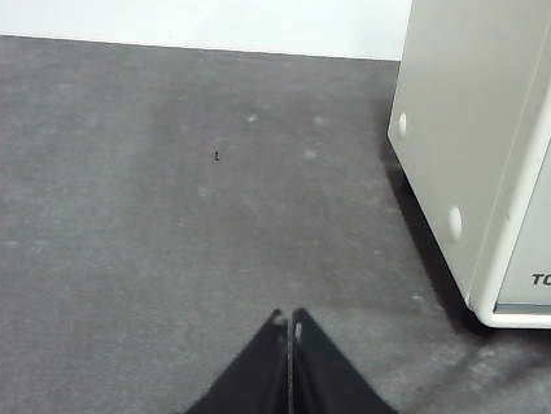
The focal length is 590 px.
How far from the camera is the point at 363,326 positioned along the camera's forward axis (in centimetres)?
31.6

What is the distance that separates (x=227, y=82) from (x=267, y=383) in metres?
0.55

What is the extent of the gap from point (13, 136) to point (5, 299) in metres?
0.20

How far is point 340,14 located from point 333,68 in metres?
0.07

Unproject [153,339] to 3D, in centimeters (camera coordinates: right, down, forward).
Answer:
(-6.1, 6.6, 30.0)

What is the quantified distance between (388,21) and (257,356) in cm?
65.9

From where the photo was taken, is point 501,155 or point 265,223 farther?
point 265,223

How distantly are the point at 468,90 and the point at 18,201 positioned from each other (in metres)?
0.29

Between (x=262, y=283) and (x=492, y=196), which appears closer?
(x=492, y=196)

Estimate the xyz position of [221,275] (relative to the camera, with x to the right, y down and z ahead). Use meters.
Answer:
(-0.032, 0.040, 0.345)

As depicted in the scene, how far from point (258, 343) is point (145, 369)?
19.6 cm

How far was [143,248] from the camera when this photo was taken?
36.3 centimetres

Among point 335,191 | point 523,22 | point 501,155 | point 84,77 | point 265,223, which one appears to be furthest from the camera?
point 84,77

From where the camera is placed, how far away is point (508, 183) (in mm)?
250

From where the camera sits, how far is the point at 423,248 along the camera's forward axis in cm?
37.9

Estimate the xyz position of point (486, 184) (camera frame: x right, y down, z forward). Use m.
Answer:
(0.098, -0.010, 0.272)

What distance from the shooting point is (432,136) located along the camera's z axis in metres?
0.35

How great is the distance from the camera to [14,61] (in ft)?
2.06

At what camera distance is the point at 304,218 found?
0.40 metres

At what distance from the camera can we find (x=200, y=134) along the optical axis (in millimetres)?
505

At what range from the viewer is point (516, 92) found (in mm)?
243

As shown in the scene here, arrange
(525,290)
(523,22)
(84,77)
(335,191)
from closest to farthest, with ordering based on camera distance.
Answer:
(523,22) < (525,290) < (335,191) < (84,77)

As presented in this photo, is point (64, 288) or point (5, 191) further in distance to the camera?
point (5, 191)
